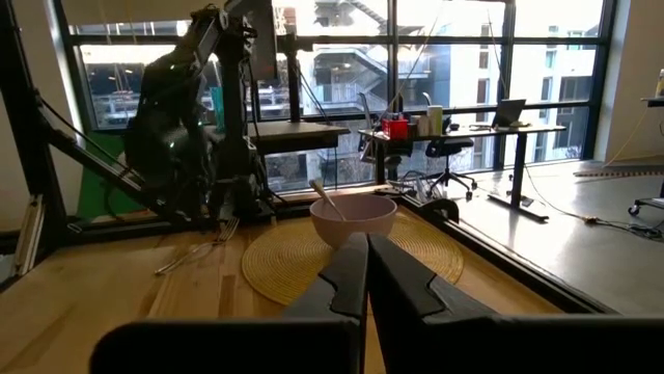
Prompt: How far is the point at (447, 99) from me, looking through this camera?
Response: approx. 3.79 m

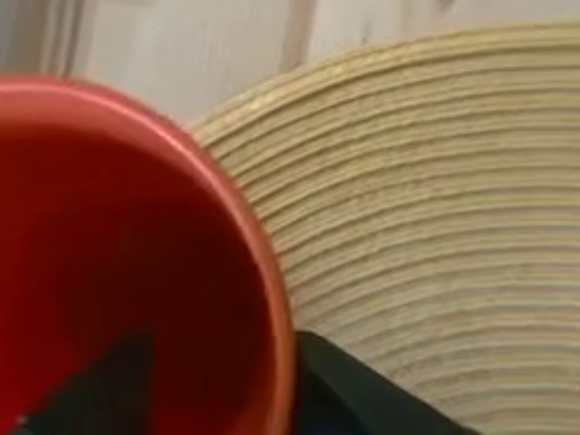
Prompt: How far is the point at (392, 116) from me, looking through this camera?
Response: approx. 0.21 m

